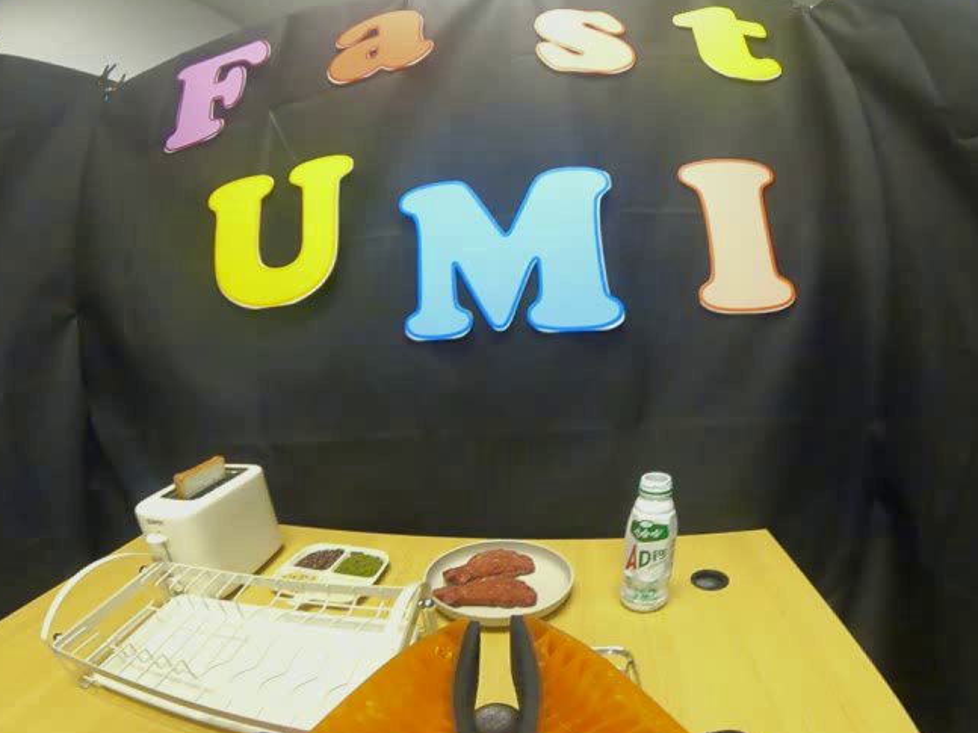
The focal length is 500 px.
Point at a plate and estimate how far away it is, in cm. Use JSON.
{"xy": [550, 581], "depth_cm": 64.7}
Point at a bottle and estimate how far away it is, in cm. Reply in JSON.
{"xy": [650, 516], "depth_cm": 53.3}
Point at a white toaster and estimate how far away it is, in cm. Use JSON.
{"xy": [207, 531], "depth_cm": 58.4}
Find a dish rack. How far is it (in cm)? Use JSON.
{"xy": [235, 664], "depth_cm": 44.5}
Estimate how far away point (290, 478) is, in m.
0.870
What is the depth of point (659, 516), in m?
0.530
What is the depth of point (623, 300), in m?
0.731
